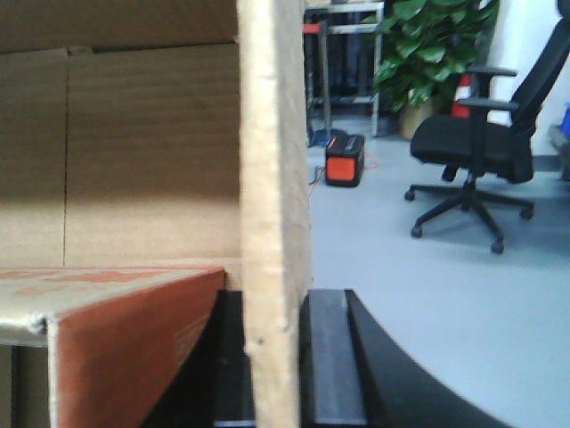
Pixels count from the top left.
Tell me how far into the scene the box at pixel (151, 160) sits, measured from the camera. A rough figure will do.

It's roughly 0.28 m from the lens.

What distance is the spot at (147, 47) from the camera at? A rough figure will do.

The spot at (147, 47) sits about 0.28 m away.

which is deeper the spot at (132, 286) or the spot at (167, 58)

The spot at (167, 58).

